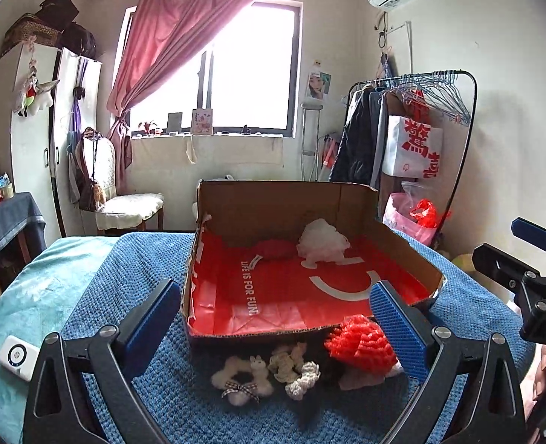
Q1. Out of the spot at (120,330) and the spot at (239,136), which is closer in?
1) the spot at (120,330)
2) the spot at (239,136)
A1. 1

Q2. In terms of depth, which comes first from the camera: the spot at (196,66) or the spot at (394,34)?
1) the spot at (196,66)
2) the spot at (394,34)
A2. 2

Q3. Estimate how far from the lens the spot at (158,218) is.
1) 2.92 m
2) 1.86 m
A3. 2

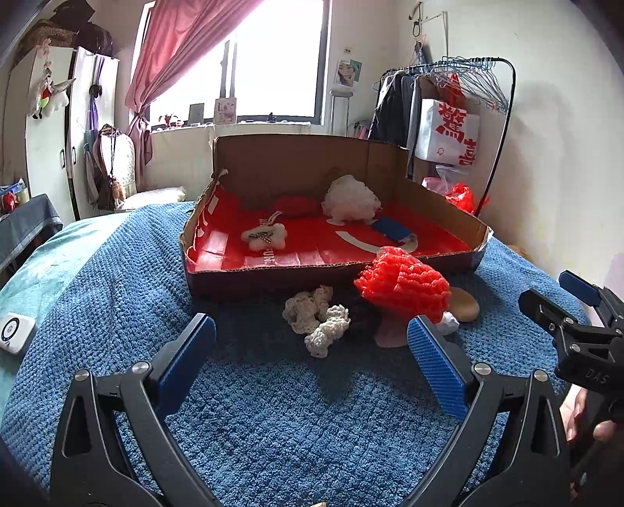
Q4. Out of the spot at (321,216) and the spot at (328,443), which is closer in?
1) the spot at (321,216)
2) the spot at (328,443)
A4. 2

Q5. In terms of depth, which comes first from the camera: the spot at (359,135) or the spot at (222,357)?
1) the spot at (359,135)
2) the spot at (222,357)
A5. 2

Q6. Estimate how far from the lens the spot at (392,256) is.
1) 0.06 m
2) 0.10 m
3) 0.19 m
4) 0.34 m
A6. 3

